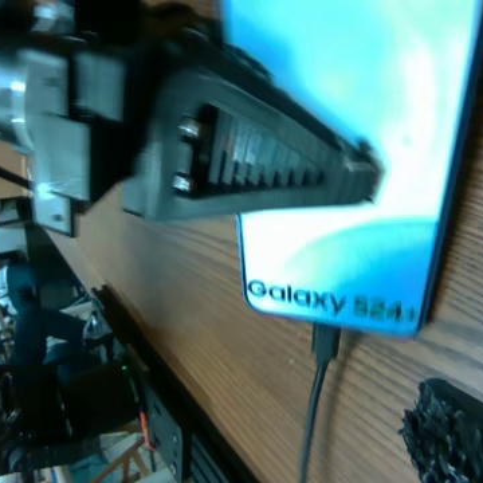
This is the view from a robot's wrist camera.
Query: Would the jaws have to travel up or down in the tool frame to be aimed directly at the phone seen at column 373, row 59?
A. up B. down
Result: A
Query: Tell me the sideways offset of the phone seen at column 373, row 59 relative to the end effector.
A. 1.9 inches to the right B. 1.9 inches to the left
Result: A
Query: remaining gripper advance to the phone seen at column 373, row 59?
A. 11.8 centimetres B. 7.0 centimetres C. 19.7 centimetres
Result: B
